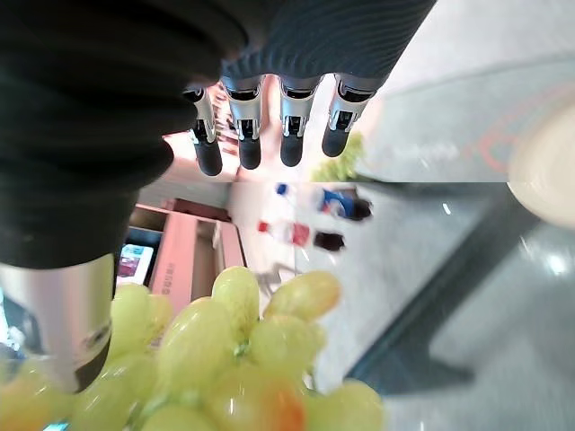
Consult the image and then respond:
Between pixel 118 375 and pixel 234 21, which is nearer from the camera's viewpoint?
pixel 234 21

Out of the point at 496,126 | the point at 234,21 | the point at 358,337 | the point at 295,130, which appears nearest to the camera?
the point at 234,21

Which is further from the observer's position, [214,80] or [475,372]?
[475,372]

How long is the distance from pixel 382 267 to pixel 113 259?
59.6 cm

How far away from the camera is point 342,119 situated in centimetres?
17.0

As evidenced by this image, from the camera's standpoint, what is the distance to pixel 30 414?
2.99 inches

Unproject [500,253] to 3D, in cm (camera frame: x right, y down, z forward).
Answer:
(31.1, 3.1, 40.1)

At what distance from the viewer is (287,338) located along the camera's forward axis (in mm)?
67

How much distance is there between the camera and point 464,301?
0.43 m

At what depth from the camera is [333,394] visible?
68 mm

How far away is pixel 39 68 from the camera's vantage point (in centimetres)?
4.0

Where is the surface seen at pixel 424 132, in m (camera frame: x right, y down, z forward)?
(0.324, -0.217, 0.630)

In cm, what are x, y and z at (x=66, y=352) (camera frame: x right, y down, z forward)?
(-4.8, 2.8, 6.5)

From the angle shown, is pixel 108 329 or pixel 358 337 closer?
pixel 108 329

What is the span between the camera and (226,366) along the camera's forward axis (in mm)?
66

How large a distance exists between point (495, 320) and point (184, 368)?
1.521 feet

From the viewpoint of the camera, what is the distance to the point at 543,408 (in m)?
0.32

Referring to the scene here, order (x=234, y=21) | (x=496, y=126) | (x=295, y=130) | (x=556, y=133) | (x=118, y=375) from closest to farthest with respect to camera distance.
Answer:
(x=234, y=21)
(x=118, y=375)
(x=295, y=130)
(x=556, y=133)
(x=496, y=126)

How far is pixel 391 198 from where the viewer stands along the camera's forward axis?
62.7cm

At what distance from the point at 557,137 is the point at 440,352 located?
0.33m

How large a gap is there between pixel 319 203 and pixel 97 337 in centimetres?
56.8

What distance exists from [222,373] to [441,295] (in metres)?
0.49
